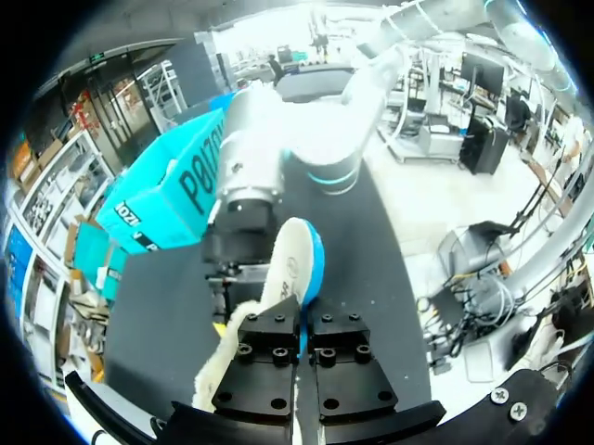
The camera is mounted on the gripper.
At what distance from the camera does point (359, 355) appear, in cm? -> 6.6
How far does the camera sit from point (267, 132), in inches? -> 9.3
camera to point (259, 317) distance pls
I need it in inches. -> 3.3
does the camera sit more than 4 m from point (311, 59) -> No.
